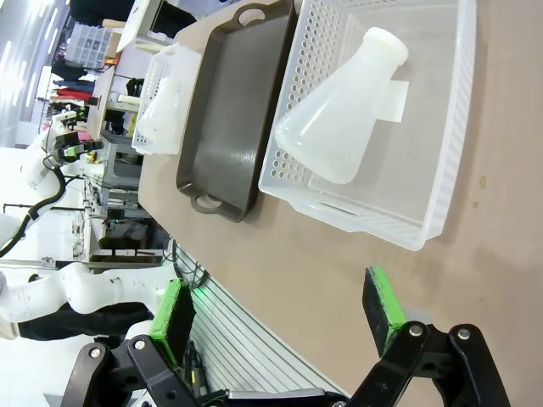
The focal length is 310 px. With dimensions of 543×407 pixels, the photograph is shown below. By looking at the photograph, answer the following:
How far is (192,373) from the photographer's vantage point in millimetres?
860

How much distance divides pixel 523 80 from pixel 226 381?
0.916 m

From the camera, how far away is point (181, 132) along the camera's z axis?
2.416 feet

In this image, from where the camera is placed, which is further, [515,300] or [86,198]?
[86,198]

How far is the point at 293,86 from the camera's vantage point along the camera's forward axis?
13.87 inches

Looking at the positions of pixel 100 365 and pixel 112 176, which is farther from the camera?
pixel 112 176

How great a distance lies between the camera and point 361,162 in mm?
349

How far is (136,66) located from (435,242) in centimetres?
520.2

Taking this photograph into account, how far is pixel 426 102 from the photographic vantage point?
0.942 ft

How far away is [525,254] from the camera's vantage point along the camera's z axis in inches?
8.05

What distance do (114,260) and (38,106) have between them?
284.7cm

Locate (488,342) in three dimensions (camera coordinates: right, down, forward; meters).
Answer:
(0.204, 0.126, 0.220)

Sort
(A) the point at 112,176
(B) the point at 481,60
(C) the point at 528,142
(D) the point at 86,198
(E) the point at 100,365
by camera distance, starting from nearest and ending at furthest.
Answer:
(E) the point at 100,365 < (C) the point at 528,142 < (B) the point at 481,60 < (A) the point at 112,176 < (D) the point at 86,198

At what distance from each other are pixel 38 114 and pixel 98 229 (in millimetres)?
2291

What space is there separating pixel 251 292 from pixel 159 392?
0.420 metres

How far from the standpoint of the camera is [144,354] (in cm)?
9.6

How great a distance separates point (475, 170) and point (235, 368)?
2.449 feet

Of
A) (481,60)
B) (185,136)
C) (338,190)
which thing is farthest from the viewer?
(185,136)

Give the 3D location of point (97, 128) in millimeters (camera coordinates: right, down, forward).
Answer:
(-1472, -685, 2238)

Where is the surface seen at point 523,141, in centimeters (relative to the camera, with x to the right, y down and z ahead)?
(22.9, -6.3, 20.9)

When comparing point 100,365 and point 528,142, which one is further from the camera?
point 528,142

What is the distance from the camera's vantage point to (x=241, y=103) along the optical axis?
1.769 ft

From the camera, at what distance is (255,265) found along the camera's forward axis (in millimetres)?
486
